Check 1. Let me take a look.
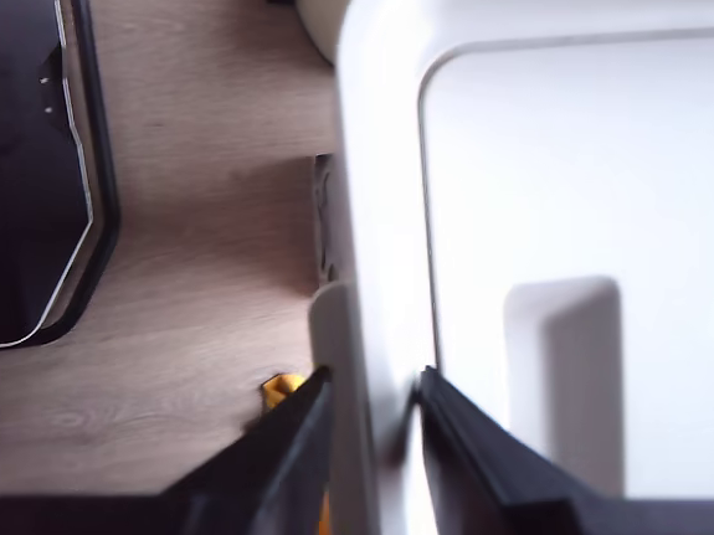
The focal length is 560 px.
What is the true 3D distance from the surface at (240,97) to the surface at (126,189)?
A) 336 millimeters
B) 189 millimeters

B

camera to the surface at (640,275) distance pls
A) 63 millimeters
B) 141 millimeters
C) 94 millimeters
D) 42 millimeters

B

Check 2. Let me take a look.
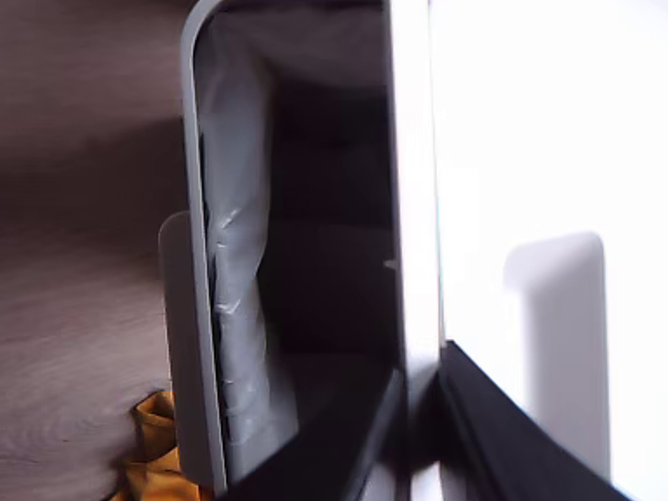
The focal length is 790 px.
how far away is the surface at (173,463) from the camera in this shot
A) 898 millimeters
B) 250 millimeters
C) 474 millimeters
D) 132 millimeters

A

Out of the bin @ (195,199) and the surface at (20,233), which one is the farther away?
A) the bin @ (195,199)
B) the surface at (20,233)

B

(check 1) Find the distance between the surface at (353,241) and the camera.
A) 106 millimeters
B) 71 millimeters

A

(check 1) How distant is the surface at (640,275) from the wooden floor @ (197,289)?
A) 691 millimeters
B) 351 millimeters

A

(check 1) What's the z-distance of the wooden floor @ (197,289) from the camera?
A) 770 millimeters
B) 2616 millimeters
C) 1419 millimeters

A

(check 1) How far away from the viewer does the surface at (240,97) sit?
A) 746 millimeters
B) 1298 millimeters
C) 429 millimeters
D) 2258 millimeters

A

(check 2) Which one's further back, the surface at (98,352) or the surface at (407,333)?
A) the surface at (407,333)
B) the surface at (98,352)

B

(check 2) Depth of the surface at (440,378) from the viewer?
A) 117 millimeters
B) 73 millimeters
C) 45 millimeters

A

